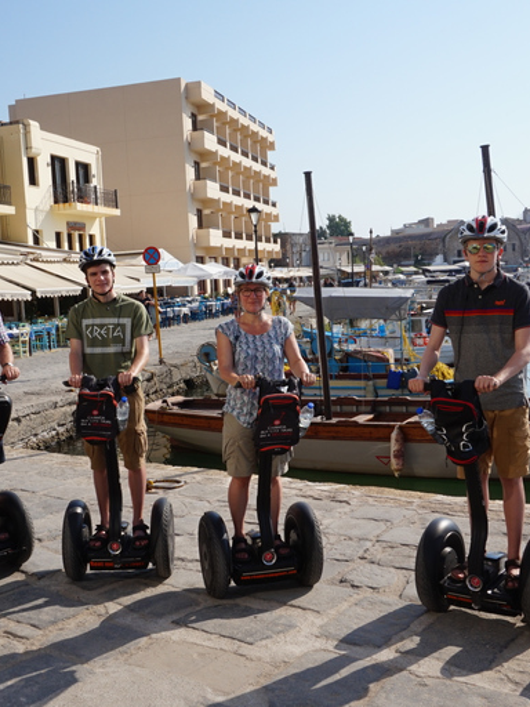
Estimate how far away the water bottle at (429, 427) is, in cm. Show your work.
Edges: (421, 408), (438, 443)
Actual span ≈ 19.9 cm
Span in the image = √((438 - 421)² + (443 - 408)²) = 39 px
Focal length ≈ 800 px
Depth = focal length × actual span / span in the image = 800 × 19.9 / 39 = 408.2 cm
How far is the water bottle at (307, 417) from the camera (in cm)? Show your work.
Edges: (306, 404), (305, 434)
Actual span ≈ 17.2 cm
Span in the image = √((306 - 305)² + (434 - 404)²) = 30 px
Depth = focal length × actual span / span in the image = 800 × 17.2 / 30 = 458.7 cm
